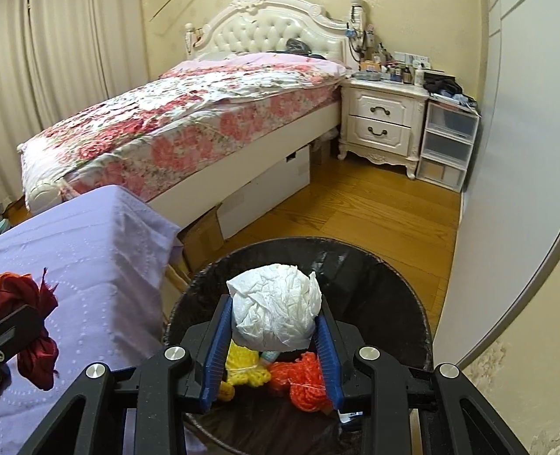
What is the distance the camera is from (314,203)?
4.508 feet

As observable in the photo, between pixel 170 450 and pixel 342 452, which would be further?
pixel 342 452

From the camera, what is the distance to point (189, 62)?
2.003m

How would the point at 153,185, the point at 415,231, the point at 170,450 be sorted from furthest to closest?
1. the point at 415,231
2. the point at 153,185
3. the point at 170,450

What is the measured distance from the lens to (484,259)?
524mm

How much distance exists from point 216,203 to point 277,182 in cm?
39.6

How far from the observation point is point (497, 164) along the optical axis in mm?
606

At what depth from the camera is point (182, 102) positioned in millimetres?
792

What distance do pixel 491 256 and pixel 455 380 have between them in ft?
1.942

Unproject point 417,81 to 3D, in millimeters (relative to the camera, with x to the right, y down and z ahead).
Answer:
(849, -906, 1331)

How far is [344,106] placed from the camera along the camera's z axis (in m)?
1.514

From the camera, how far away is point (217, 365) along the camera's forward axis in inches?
3.06

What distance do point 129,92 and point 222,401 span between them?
2.165 metres

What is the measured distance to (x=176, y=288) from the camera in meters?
0.432

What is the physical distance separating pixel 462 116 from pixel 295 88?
3.126 feet

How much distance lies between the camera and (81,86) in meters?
1.927

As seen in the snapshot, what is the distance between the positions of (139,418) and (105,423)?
1.3cm

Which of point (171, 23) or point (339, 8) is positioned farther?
point (171, 23)

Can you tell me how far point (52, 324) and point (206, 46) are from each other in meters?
2.821

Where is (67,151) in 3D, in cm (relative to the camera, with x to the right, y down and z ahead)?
(-56.5, -20.8, 53.2)

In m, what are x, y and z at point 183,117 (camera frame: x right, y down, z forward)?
(-0.299, -0.347, 0.760)

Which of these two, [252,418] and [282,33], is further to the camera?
[282,33]

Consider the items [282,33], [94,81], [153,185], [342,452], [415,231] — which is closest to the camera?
[342,452]
